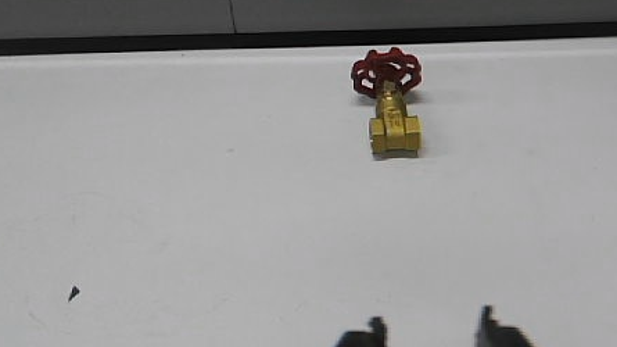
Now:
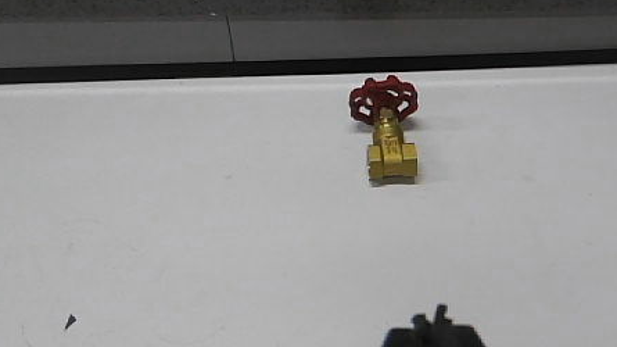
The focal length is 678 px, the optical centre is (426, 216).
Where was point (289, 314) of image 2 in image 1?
[291, 287]
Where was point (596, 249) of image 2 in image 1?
[599, 223]
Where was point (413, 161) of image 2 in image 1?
[416, 135]
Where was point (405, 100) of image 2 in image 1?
[408, 73]
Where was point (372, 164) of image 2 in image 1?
[374, 138]
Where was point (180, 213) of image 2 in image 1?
[183, 185]
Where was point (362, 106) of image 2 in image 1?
[364, 78]
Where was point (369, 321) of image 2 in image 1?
[371, 294]
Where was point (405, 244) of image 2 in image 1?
[408, 218]
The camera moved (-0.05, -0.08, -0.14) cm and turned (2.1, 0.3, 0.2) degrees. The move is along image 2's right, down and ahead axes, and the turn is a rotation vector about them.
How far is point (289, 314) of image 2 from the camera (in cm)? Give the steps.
Same point in image 1: (291, 287)
Lens distortion: small
Without the rotation = (291, 287) rotated by (-2.1, -0.3, -0.2) degrees = (287, 313)
Parallax in x = 287 - 289 = -2 px, too small to triangulate
Estimated depth ≈ 40.1 cm
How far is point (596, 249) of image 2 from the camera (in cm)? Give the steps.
Same point in image 1: (599, 223)
Lens distortion: small
Without the rotation = (599, 223) rotated by (-2.1, -0.3, -0.2) degrees = (595, 247)
Parallax in y = 247 - 249 = -2 px, too small to triangulate
Estimated depth ≈ 45.3 cm
